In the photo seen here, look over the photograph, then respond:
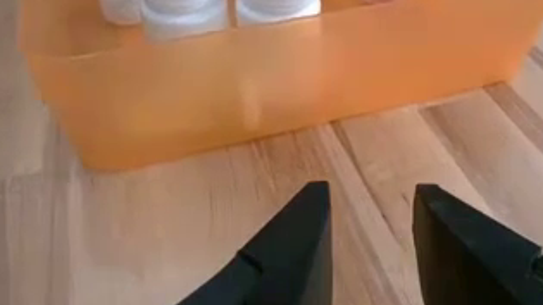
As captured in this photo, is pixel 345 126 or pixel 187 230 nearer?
pixel 187 230

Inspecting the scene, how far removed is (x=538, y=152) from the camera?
0.259 meters

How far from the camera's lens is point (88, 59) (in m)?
0.204

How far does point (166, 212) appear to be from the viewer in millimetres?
239

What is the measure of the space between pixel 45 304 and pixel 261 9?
0.469 feet

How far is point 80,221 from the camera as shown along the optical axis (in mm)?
237

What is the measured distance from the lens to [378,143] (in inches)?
10.43

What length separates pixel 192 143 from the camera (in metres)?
0.255

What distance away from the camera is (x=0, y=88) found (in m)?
0.297

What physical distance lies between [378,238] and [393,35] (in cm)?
8.8

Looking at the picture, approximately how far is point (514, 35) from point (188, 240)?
0.598 feet

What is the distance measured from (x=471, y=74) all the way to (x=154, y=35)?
15.9cm

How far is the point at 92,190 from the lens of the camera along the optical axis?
0.814 feet

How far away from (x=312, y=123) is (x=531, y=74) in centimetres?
13.3

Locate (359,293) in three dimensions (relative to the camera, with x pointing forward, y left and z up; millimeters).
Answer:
(209, -33, -52)

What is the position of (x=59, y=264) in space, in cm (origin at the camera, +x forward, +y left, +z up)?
(22.3, 7.9, -4.2)

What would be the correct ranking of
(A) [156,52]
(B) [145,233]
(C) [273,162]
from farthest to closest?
1. (C) [273,162]
2. (B) [145,233]
3. (A) [156,52]

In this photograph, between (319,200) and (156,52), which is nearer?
(319,200)

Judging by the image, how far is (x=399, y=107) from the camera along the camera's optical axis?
28.2cm

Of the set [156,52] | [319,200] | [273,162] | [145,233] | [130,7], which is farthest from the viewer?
[130,7]

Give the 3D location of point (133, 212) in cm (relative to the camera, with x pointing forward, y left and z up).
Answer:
(23.9, 5.6, -2.4)

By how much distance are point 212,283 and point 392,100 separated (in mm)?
221

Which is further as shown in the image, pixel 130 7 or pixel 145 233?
pixel 130 7
